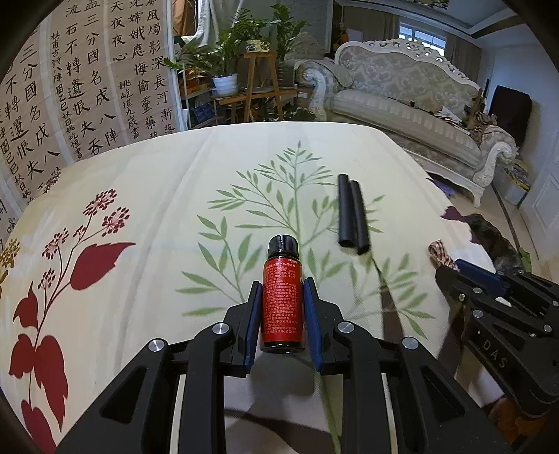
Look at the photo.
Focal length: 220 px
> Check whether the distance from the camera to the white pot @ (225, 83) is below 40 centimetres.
no
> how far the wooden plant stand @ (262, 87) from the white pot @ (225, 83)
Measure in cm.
26.1
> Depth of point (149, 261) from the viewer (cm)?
14.9
